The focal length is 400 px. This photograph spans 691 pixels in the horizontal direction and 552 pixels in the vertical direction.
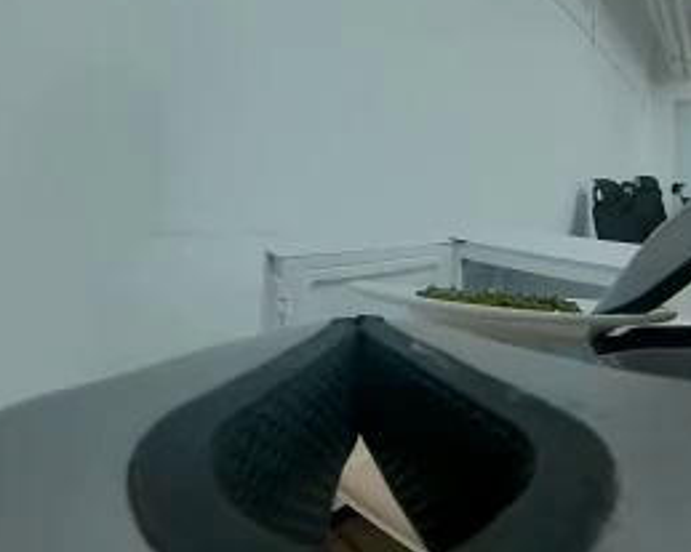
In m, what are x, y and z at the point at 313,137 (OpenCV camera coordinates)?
(-0.073, -0.304, 0.856)

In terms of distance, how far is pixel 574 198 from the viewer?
2239 millimetres

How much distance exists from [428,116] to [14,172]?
1.028 metres

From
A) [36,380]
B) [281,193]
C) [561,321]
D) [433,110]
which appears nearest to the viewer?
[561,321]

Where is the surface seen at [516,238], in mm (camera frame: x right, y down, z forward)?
(323, -58, 741)

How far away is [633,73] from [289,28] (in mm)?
4153

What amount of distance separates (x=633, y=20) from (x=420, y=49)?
387.9cm

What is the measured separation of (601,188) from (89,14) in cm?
260.7

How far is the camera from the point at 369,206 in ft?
3.397

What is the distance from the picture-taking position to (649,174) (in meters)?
4.279

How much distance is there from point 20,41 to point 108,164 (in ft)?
0.797

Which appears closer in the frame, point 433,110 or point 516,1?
point 433,110

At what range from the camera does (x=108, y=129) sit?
57.7 centimetres

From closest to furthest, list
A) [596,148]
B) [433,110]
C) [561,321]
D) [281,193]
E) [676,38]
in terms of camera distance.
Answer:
[561,321]
[281,193]
[433,110]
[596,148]
[676,38]

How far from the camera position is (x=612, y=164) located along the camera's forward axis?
9.203 feet

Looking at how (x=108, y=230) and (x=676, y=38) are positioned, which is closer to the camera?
(x=108, y=230)

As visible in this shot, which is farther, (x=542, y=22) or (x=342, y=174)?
(x=542, y=22)

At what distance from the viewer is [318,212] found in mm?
927

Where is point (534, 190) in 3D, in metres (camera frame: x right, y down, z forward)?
(0.892, -0.358, 1.769)

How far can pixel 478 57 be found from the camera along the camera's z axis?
4.025 feet

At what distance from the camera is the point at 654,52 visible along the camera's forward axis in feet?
12.577

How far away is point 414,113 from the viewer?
1.067 meters

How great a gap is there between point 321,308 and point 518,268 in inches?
12.65
